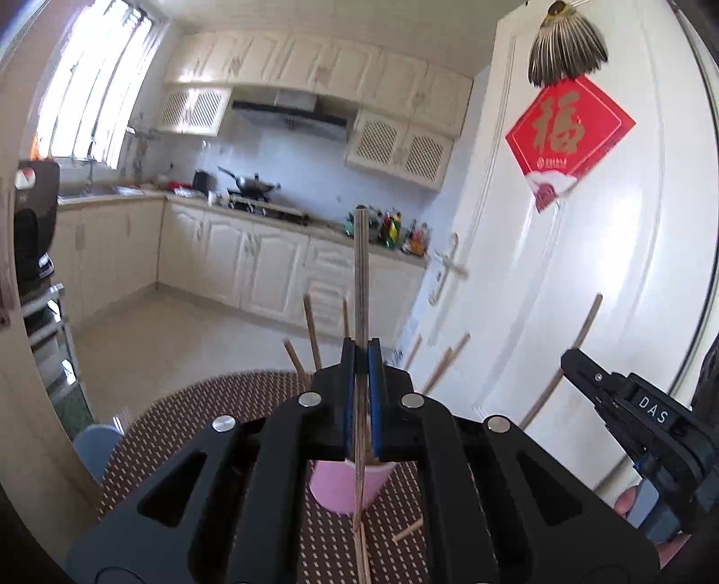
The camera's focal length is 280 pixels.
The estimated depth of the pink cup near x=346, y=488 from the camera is 23.8 centimetres.
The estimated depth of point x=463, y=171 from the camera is 173.4 centimetres.
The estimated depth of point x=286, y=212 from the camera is 197.7 centimetres.
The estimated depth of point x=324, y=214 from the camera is 229.2 centimetres.
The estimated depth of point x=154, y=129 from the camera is 169.5 centimetres.
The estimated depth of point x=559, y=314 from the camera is 44.7 centimetres.
